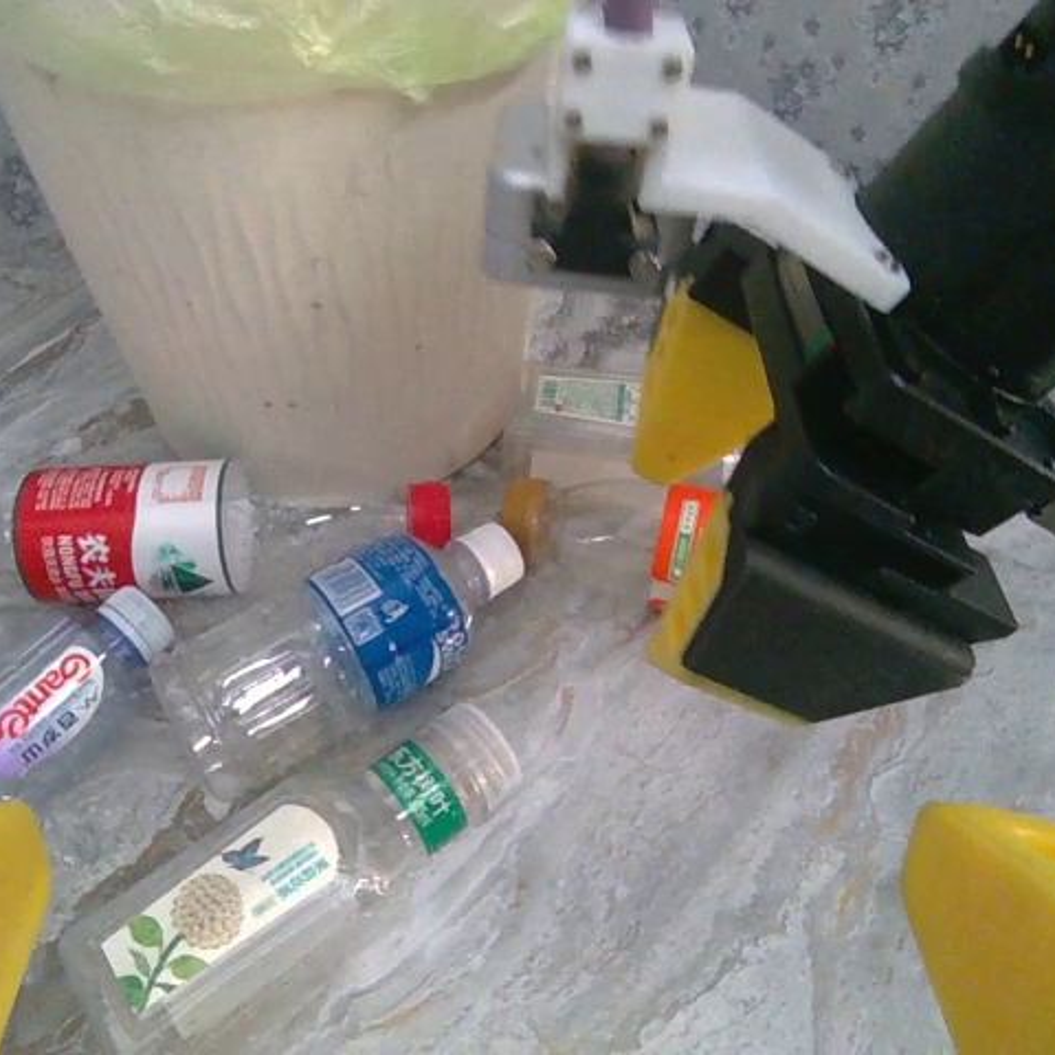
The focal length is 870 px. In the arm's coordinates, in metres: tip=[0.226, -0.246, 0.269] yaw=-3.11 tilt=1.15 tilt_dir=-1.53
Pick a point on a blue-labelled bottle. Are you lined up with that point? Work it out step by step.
Blue-labelled bottle: at (341, 649)
Where the gripper would land if lowered vertically: below the image
Error right in the image ≈ -0.054 m
Error up in the image ≈ 0.150 m
Image right, in the arm's axes = (cos(yaw), sin(yaw)) = (cos(-3.11), sin(-3.11)) = (-1.000, -0.032)
Image up, in the arm's axes = (-sin(yaw), cos(yaw)) = (0.032, -1.000)
Move = error right · image right + error up · image up = -0.054 · (-1.000, -0.032) + 0.150 · (0.032, -1.000) = (0.059, -0.148) m
Target = tip + move = (0.226, -0.246) + (0.059, -0.148) = (0.285, -0.394) m
Length of the move = √(0.059² + (-0.148)²) = 0.159 m
Lined up (within 0.02 m)? 0.159 ≥ 0.02, so no
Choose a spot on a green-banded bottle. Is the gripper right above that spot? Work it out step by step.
Green-banded bottle: at (275, 871)
Where the gripper would land if lowered vertically: below the image
Error right in the image ≈ -0.068 m
Error up in the image ≈ 0.063 m
Image right, in the arm's axes = (cos(yaw), sin(yaw)) = (cos(-3.11), sin(-3.11)) = (-1.000, -0.032)
Image up, in the arm's axes = (-sin(yaw), cos(yaw)) = (0.032, -1.000)
Move = error right · image right + error up · image up = -0.068 · (-1.000, -0.032) + 0.063 · (0.032, -1.000) = (0.070, -0.061) m
Target = tip + move = (0.226, -0.246) + (0.070, -0.061) = (0.296, -0.307) m
Length of the move = √(0.070² + (-0.061)²) = 0.093 m
Lined up (within 0.02 m)? 0.093 ≥ 0.02, so no
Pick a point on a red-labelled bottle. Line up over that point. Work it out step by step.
Red-labelled bottle: at (119, 528)
Where the gripper would land if lowered vertically: below the image
Error right in the image ≈ -0.156 m
Error up in the image ≈ 0.208 m
Image right, in the arm's axes = (cos(yaw), sin(yaw)) = (cos(-3.11), sin(-3.11)) = (-1.000, -0.032)
Image up, in the arm's axes = (-sin(yaw), cos(yaw)) = (0.032, -1.000)
Move = error right · image right + error up · image up = -0.156 · (-1.000, -0.032) + 0.208 · (0.032, -1.000) = (0.163, -0.203) m
Target = tip + move = (0.226, -0.246) + (0.163, -0.203) = (0.389, -0.449) m
Length of the move = √(0.163² + (-0.203)²) = 0.260 m
Already lined up (within 0.02 m)? 0.260 ≥ 0.02, so no
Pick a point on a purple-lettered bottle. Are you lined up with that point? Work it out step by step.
Purple-lettered bottle: at (34, 704)
Where the gripper would land if lowered vertically: below the image
Error right in the image ≈ -0.172 m
Error up in the image ≈ 0.127 m
Image right, in the arm's axes = (cos(yaw), sin(yaw)) = (cos(-3.11), sin(-3.11)) = (-1.000, -0.032)
Image up, in the arm's axes = (-sin(yaw), cos(yaw)) = (0.032, -1.000)
Move = error right · image right + error up · image up = -0.172 · (-1.000, -0.032) + 0.127 · (0.032, -1.000) = (0.176, -0.121) m
Target = tip + move = (0.226, -0.246) + (0.176, -0.121) = (0.402, -0.367) m
Length of the move = √(0.176² + (-0.121)²) = 0.214 m
Lined up (within 0.02 m)? 0.214 ≥ 0.02, so no
